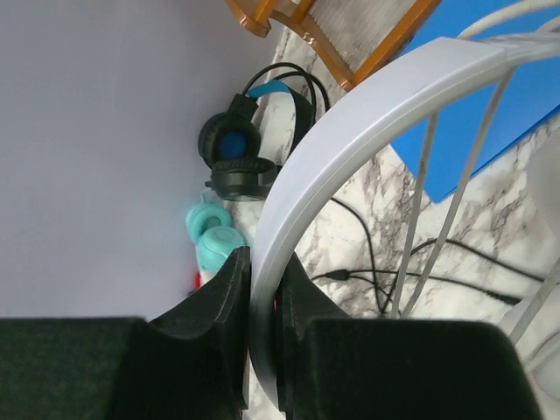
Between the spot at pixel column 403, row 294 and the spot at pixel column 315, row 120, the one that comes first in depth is the spot at pixel column 403, row 294.
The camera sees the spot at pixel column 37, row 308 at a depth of 21.4 inches.
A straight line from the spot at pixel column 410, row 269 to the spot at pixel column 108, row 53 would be 18.0 inches long.
